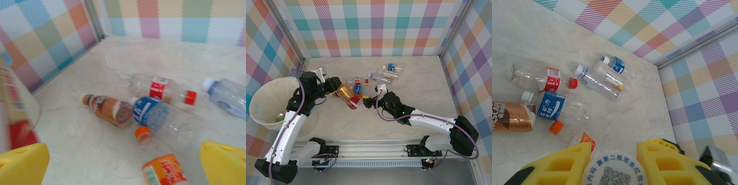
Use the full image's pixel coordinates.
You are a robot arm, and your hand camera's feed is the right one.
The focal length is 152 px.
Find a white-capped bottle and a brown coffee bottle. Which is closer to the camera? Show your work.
White-capped bottle: at (614, 177), depth ~ 6.3 cm
Brown coffee bottle: at (511, 116), depth ~ 27.4 cm
Depths: 6.3 < 27.4
Answer: white-capped bottle
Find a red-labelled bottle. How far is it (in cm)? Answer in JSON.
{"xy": [542, 79], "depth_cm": 34.6}
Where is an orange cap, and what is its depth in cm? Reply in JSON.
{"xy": [555, 127], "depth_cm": 34.2}
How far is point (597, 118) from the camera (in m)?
0.486
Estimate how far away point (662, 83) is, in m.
0.958
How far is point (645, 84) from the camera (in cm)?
77.7
